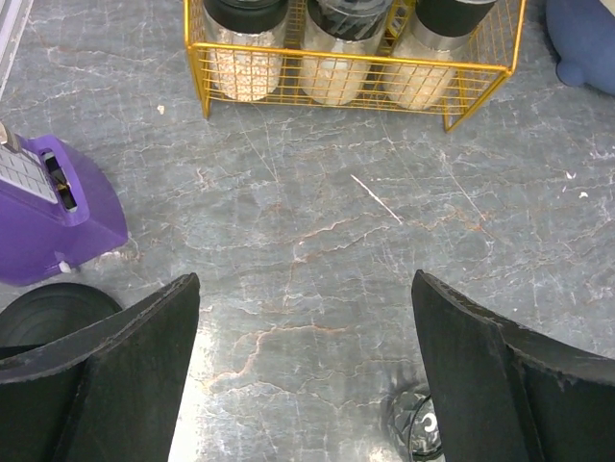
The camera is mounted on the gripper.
Please compare the spot at (19, 331) and the spot at (383, 113) and say which is nearer to the camera. Answer in a sentence.
Answer:
The spot at (19, 331) is nearer the lens.
As seen in the photo, which lies farther from the camera: the spot at (396, 383) or the spot at (436, 37)? Answer in a sentence.
Answer:
That's the spot at (396, 383).
Taking 0.2 m as the threshold, is the spot at (211, 397) beyond it from the camera? (Y/N)
Answer:
Y
does the spot at (244, 88) exceed 0.5 m in distance from the camera
(Y/N)
Answer:
N
The spot at (436, 37) to the spot at (244, 88), how far (m)? Tell me briefly.
Answer:
About 0.161 m.
Please give distance of the spot at (19, 331) from the spot at (114, 176). Use m. Tell me briefly.
Answer:
Straight line: 0.153 m.
